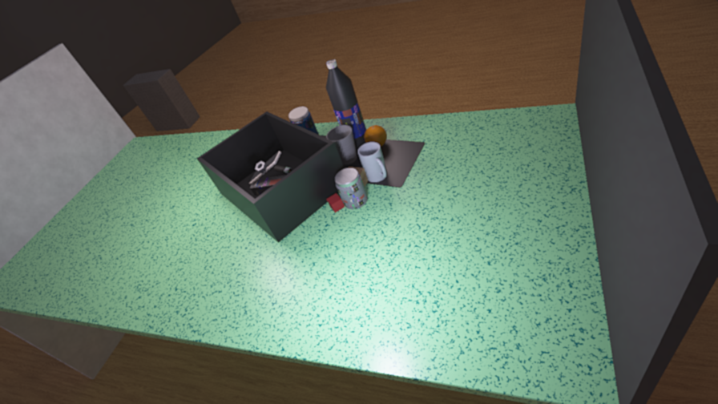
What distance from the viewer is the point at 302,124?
1449mm

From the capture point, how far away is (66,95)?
1.741m

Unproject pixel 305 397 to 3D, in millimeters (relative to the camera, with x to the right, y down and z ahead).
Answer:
(-202, 738, 1532)

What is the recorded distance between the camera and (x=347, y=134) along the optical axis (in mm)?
1386

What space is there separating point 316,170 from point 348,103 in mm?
281

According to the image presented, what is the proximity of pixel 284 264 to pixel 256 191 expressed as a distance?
14.02 inches

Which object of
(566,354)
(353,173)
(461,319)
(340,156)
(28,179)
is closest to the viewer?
(566,354)

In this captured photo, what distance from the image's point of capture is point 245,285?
1.132 meters

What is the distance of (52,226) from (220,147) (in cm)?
85.7

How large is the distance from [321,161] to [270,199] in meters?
0.192

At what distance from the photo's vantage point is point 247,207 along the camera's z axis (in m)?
1.222

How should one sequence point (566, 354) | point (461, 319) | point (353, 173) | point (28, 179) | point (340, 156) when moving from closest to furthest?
point (566, 354) → point (461, 319) → point (353, 173) → point (340, 156) → point (28, 179)

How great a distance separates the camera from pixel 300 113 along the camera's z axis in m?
1.448

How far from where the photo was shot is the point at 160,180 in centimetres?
166.8

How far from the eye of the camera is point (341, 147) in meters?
1.336

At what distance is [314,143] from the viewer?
1.296 metres

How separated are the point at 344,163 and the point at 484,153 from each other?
46.0cm

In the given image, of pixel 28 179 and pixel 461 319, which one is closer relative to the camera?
pixel 461 319

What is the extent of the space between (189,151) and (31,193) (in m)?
0.616

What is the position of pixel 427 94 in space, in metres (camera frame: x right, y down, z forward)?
(0.477, -0.751, 2.819)

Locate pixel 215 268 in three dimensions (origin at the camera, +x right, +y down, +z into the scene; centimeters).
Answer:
(-43.1, 20.0, 121.2)

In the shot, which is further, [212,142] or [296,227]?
[212,142]

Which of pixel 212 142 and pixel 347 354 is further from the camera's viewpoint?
pixel 212 142
